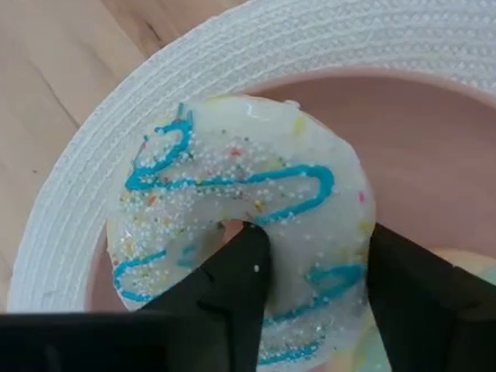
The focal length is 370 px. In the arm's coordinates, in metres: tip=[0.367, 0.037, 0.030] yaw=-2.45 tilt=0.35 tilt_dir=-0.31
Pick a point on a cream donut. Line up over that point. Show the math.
Cream donut: pixel (245, 207)
Going straight down, the gripper lands at: (312, 231)
Offset right in the image ≈ -0.015 m
Offset up in the image ≈ 0.010 m
Image right, in the arm's axes = (cos(yaw), sin(yaw)) = (cos(-2.45), sin(-2.45)) = (-0.770, -0.638)
Image up, in the arm's axes = (-sin(yaw), cos(yaw)) = (0.638, -0.770)
Move = offset right × image right + offset up × image up = -0.015 × (-0.770, -0.638) + 0.010 × (0.638, -0.770) = (0.018, 0.002) m
Target = tip + move = (0.367, 0.037) + (0.018, 0.002) = (0.385, 0.039) m
Distance to move = √(0.018² + 0.002²) = 0.018 m
Lined up to begin with (within 0.02 m)? 0.018 < 0.02, so yes
